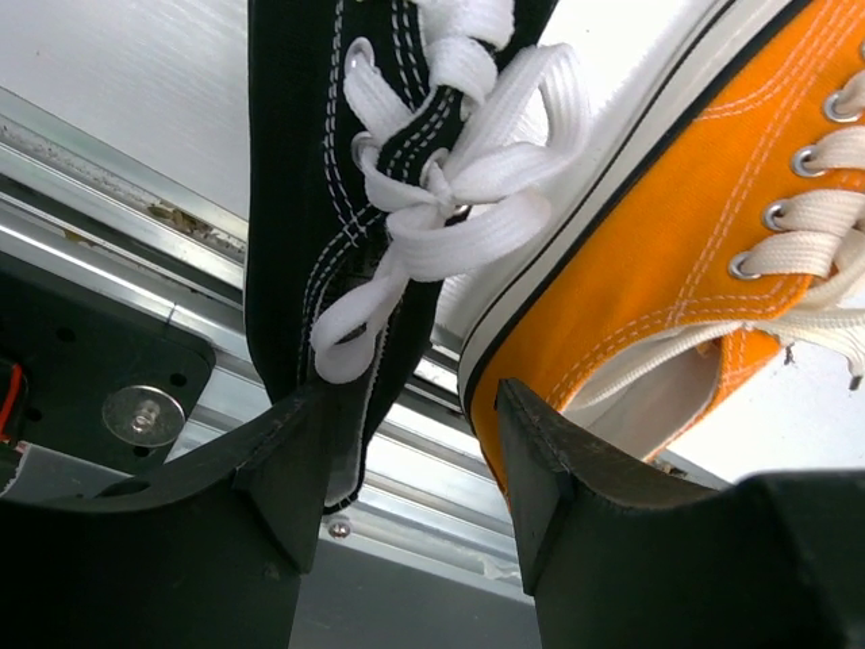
Trimming the picture strip by strip from its bottom, does the black sneaker at pixel [331, 61] survive longer than the black shoe at pixel [316, 230]?
yes

Scanning the photo from top to bottom, which of the black shoe at pixel [316, 230] or the black sneaker at pixel [331, 61] would you reach last?
the black shoe

If the orange shoe at pixel [710, 253] were nudged slightly to the right in the image, would the gap between it and the black sneaker at pixel [331, 61] in the photo shrink?
no

If the arms must not cross, with one working from the image's left and the other from its right, which object goes to the left arm, the black sneaker at pixel [331, 61] or the orange shoe at pixel [710, 253]?
the black sneaker

